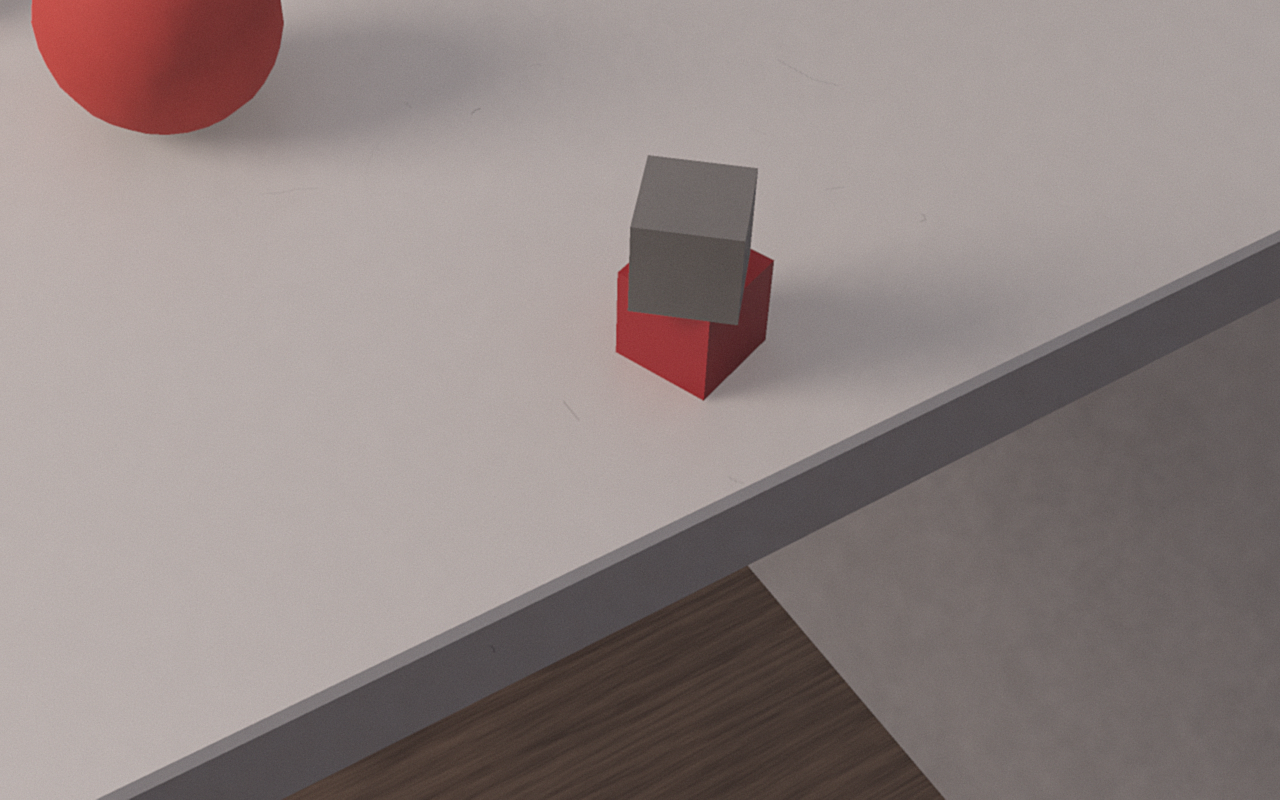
[INFO] farther object (point (1215, 582) | point (763, 325)): point (1215, 582)
[INFO] camera range to point (693, 332) (centimetres): 41.0
[INFO] farther item, the cube near (691, 239) vs point (623, 234): point (623, 234)
[INFO] estimated depth of point (88, 499) (centimetres): 39.8
[INFO] point (691, 361) depth value (centimetres): 41.7
[INFO] point (375, 547) z-depth (centimetres): 39.0
